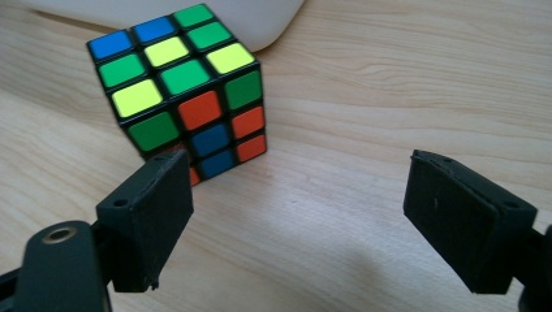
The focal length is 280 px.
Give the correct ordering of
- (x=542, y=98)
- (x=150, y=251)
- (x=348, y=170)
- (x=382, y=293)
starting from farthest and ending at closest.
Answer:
(x=542, y=98)
(x=348, y=170)
(x=382, y=293)
(x=150, y=251)

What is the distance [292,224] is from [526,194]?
114mm

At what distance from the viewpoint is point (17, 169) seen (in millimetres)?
156

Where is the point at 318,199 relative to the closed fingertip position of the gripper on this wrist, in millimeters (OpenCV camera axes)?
(12, 15, 26)

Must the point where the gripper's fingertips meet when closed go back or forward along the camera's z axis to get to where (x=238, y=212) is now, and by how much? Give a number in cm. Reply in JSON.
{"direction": "forward", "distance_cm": 2.4}

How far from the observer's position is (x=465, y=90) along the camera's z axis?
0.17 m

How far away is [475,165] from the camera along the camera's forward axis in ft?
0.48

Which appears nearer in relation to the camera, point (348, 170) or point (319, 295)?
point (319, 295)

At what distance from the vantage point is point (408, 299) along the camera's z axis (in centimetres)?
11.3

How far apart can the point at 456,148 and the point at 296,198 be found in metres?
0.09

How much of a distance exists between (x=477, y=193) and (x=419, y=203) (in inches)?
0.77

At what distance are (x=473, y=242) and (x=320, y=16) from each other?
0.21m

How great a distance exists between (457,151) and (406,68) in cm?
6.8

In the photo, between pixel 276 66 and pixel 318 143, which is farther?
pixel 276 66

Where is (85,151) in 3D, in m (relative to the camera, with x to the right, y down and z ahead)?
(-0.109, -0.003, 0.161)

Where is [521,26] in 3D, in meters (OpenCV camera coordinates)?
(0.181, -0.095, 0.207)

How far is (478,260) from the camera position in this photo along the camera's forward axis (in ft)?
0.21

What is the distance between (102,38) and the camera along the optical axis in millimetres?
122

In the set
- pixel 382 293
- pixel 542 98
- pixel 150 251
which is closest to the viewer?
pixel 150 251

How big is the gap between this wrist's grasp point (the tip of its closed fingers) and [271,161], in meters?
0.04

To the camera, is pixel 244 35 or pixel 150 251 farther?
pixel 244 35

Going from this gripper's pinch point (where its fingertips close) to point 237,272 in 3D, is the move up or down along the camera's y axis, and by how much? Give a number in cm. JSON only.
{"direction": "down", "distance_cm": 4.3}

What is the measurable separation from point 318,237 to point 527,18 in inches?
9.30

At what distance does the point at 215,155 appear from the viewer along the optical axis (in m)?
0.13

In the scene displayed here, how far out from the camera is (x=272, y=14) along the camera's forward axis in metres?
0.17

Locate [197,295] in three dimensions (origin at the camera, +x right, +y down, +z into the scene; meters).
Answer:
(-0.032, 0.058, 0.117)

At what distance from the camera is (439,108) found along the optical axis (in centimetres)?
16.7
